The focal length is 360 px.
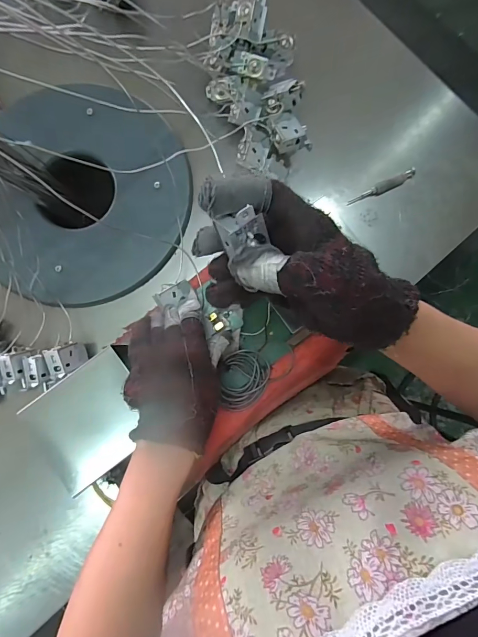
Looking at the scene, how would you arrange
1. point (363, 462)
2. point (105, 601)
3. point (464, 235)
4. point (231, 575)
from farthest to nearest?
point (464, 235)
point (105, 601)
point (363, 462)
point (231, 575)

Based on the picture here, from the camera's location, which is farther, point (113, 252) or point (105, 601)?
point (113, 252)

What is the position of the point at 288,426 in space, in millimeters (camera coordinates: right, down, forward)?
(54, 119, 401)

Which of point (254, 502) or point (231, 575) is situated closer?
point (231, 575)

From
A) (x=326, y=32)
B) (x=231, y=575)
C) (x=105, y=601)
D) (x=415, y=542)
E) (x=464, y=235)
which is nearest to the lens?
(x=415, y=542)

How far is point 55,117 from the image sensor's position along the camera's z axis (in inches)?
19.64

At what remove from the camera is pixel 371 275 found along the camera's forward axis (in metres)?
0.242

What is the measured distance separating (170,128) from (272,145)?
15.4cm

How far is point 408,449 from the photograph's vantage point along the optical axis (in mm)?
256

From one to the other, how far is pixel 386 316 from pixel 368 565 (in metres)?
0.152

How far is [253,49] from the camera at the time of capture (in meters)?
0.477

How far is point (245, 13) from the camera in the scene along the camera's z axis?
17.54 inches

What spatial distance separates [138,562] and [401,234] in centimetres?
49.2

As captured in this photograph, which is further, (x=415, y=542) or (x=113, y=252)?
(x=113, y=252)

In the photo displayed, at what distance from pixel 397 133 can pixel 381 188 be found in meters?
0.267

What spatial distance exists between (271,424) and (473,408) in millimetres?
199

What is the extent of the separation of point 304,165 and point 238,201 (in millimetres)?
678

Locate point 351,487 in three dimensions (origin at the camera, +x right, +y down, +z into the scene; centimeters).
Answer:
(7.5, 11.4, 24.2)

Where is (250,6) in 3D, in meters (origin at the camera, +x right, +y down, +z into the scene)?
(0.014, -0.381, 0.441)

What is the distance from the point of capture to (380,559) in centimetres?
20.0

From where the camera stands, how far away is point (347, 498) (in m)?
0.237

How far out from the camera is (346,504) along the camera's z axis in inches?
9.22

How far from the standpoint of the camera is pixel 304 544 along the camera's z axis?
8.97 inches
